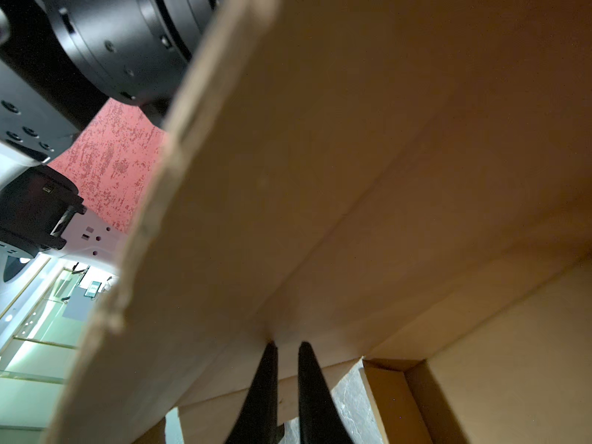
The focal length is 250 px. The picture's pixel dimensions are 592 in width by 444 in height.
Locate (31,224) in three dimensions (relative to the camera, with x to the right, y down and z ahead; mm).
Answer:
(-288, 3, 256)

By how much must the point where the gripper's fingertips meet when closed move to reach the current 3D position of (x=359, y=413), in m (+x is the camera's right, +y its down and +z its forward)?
(0.066, 0.126, 0.155)

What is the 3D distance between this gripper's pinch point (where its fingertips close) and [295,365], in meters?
0.02

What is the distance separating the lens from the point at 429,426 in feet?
0.66

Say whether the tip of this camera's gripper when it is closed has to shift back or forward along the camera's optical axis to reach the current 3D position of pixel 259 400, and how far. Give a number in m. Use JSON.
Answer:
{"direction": "back", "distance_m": 0.028}

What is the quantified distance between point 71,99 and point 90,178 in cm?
68.1

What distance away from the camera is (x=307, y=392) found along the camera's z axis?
71 millimetres

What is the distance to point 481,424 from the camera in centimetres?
17.9

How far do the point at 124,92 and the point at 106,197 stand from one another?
2.326ft

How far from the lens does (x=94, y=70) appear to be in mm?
96

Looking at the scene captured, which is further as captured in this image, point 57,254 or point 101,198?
point 101,198

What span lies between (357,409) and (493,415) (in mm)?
117

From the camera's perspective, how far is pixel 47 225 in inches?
10.53

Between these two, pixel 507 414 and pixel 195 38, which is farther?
pixel 507 414

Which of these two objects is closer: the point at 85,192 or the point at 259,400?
the point at 259,400

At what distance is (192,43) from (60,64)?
0.07 metres

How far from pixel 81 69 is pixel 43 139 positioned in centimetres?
4.7

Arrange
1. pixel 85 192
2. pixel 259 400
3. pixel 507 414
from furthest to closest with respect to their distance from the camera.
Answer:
pixel 85 192 > pixel 507 414 > pixel 259 400

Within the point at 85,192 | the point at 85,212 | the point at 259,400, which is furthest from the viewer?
the point at 85,192

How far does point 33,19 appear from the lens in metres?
0.09

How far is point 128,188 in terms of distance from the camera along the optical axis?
2.156 feet

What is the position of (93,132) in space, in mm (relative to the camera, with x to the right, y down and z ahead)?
(-493, -203, 575)

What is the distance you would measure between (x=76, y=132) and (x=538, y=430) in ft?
0.97

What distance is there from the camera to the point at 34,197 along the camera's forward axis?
0.858 feet

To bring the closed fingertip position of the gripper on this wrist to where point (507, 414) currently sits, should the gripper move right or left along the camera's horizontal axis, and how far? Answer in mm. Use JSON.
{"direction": "right", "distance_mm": 142}

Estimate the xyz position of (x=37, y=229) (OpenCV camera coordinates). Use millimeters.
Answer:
(-285, 8, 260)

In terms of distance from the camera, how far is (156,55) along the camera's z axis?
89 millimetres
